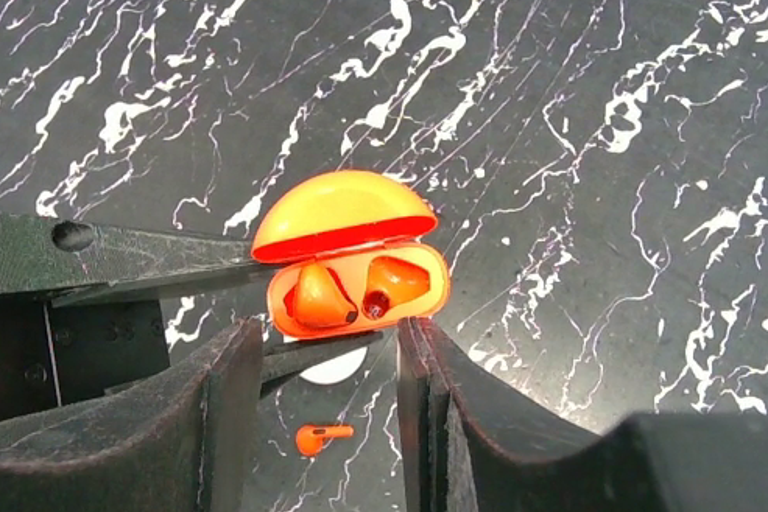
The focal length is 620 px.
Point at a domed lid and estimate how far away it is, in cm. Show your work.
Location: (337, 210)
Opposite edges: (260, 226), (417, 196)
Apparent size = sqrt((417 - 260)^2 + (226 - 196)^2) = 160 px
Physical size ≈ 4.0 cm
Depth = focal length * physical size / apparent size = 620 * 4.0 / 160 = 15.5 cm
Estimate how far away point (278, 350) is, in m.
0.169
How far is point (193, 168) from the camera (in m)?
0.423
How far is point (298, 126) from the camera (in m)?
0.422
